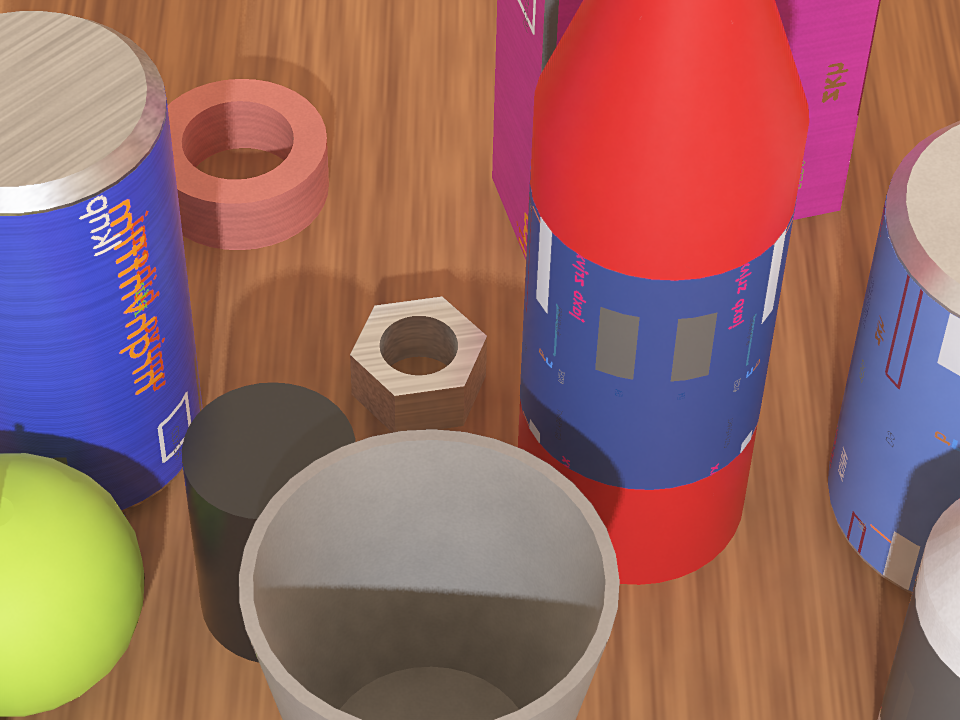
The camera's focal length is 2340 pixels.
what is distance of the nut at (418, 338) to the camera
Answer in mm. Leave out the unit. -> 637
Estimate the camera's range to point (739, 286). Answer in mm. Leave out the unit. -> 516
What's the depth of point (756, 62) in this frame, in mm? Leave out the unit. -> 480
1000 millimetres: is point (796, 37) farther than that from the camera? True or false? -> false
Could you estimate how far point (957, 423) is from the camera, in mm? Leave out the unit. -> 538
